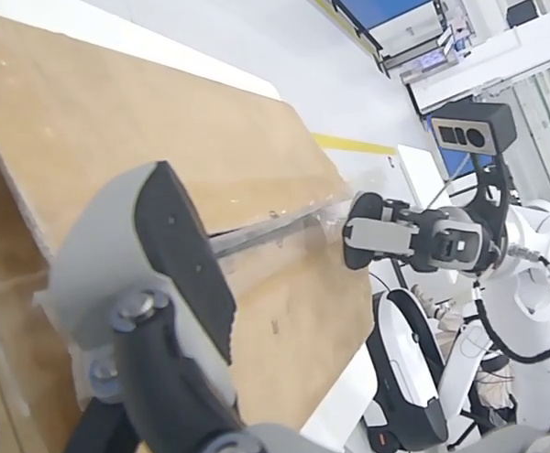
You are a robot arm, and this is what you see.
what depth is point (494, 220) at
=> 0.356 meters.
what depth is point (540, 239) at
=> 0.368 meters.
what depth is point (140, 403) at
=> 0.077 meters.
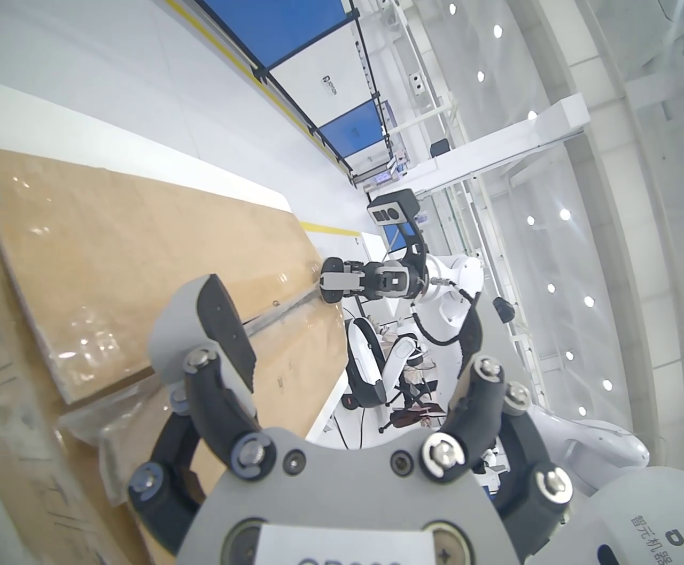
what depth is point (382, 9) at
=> 4.321 meters.
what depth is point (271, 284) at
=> 0.231 meters.
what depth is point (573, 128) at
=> 3.623 meters.
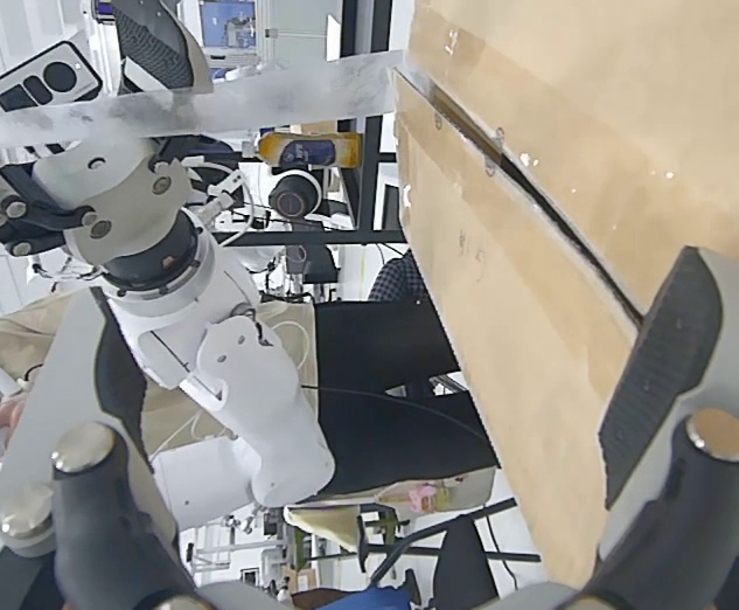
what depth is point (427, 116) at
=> 0.267 meters.
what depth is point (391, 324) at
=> 0.995 meters.
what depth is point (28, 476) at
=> 0.084 meters.
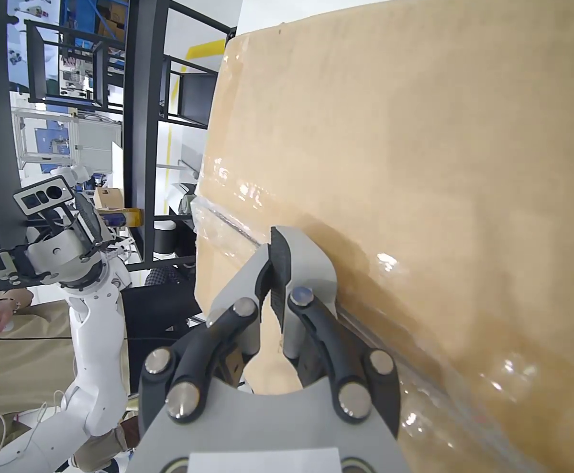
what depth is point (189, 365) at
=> 0.061 meters.
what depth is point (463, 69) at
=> 0.063 meters.
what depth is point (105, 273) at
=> 0.343 meters.
